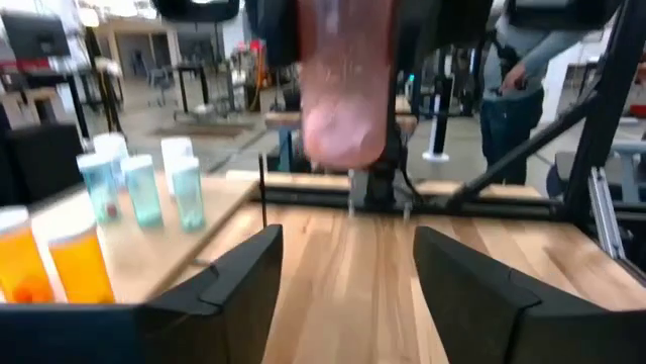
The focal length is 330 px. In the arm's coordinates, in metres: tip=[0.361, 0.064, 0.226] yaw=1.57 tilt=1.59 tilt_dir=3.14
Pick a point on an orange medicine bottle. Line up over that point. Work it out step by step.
Orange medicine bottle: at (75, 248)
Going straight down, the gripper lands: below the picture
Error right in the picture ≈ -0.151 m
Error up in the picture ≈ 0.062 m
Picture right, in the arm's axes = (cos(yaw), sin(yaw)) = (cos(1.57), sin(1.57)) = (0.001, 1.000)
Picture up, in the arm's axes = (-sin(yaw), cos(yaw)) = (-1.000, 0.001)
Move = error right × picture right + error up × picture up = -0.151 × (0.001, 1.000) + 0.062 × (-1.000, 0.001) = (-0.062, -0.151) m
Goal = tip + move = (0.361, 0.064) + (-0.062, -0.151) = (0.299, -0.087) m
Length of the move = √((-0.062)² + (-0.151)²) = 0.163 m
Lined up to begin with (within 0.02 m)? 0.163 ≥ 0.02, so no
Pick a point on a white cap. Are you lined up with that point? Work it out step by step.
White cap: at (135, 162)
Going straight down, the gripper lands: below the picture
Error right in the picture ≈ -0.184 m
Error up in the picture ≈ 0.189 m
Picture right, in the arm's axes = (cos(yaw), sin(yaw)) = (cos(1.57), sin(1.57)) = (0.001, 1.000)
Picture up, in the arm's axes = (-sin(yaw), cos(yaw)) = (-1.000, 0.001)
Move = error right × picture right + error up × picture up = -0.184 × (0.001, 1.000) + 0.189 × (-1.000, 0.001) = (-0.189, -0.184) m
Goal = tip + move = (0.361, 0.064) + (-0.189, -0.184) = (0.172, -0.120) m
Length of the move = √((-0.189)² + (-0.184)²) = 0.264 m
Lined up (within 0.02 m)? 0.264 ≥ 0.02, so no
